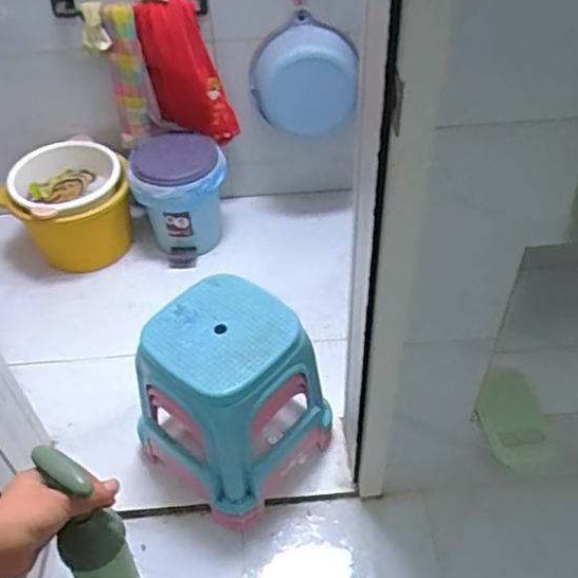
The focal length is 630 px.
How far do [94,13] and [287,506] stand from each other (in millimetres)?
1248

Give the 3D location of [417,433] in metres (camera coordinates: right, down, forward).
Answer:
(0.248, 0.279, 1.224)

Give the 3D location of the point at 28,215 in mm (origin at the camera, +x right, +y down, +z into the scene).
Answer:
(-661, -186, 1611)

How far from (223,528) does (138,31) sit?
1170mm

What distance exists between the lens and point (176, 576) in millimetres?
1285

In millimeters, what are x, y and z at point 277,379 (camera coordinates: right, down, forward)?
(-20, 167, 1172)

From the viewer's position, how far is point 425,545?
130.7 cm

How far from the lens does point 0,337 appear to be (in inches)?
66.47

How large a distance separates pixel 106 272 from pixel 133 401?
0.446 metres

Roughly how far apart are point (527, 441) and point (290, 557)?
1.744ft

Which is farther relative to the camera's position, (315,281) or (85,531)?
(315,281)

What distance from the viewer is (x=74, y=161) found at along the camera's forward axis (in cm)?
175.3

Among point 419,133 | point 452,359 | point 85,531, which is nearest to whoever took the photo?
point 85,531

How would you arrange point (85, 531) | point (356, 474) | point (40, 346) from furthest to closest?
point (40, 346) > point (356, 474) > point (85, 531)

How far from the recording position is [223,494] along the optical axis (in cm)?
126.2

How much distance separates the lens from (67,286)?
5.831ft

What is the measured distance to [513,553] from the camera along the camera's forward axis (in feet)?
4.300

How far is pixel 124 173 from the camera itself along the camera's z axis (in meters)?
1.651

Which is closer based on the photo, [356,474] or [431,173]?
[431,173]

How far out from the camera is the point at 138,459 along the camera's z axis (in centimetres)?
141.1

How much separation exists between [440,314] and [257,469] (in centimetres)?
53.5

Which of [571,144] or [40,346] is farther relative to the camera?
[40,346]

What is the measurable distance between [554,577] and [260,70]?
1.365m
